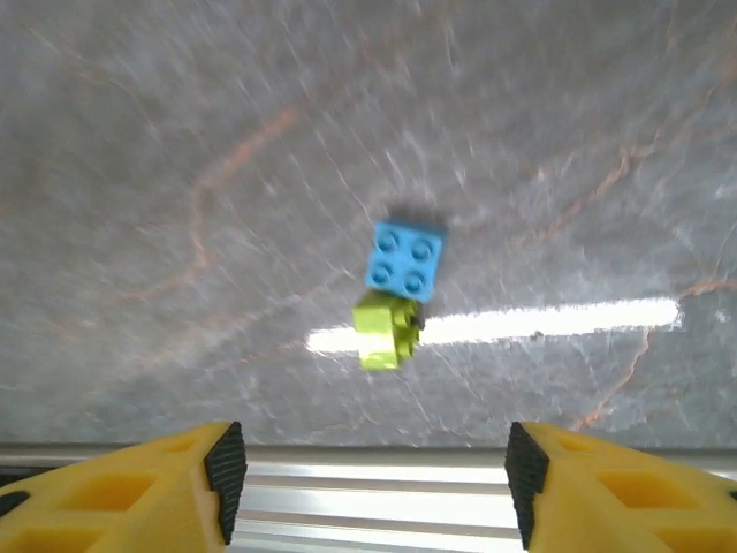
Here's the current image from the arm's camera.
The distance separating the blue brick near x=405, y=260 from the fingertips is 4.9 inches.
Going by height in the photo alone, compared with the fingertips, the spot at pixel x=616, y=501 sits lower.
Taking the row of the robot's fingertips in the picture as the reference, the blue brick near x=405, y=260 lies above it.
